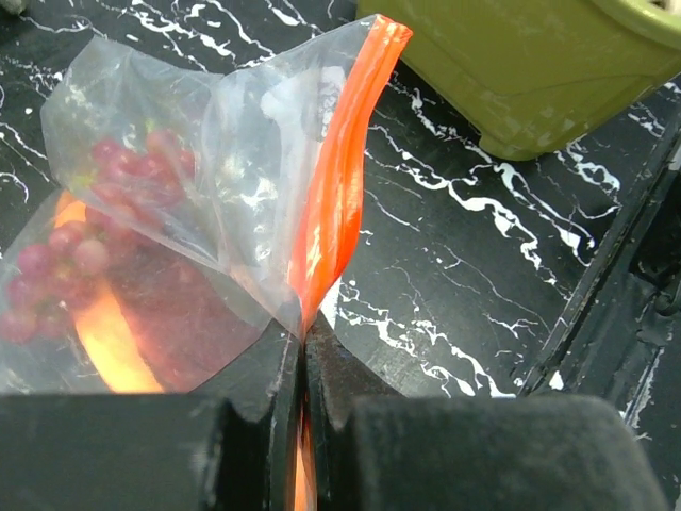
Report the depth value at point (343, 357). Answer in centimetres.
Roughly 10.1 centimetres.
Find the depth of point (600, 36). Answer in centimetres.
Roughly 26.8 centimetres.
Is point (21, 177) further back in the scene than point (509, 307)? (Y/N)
N.
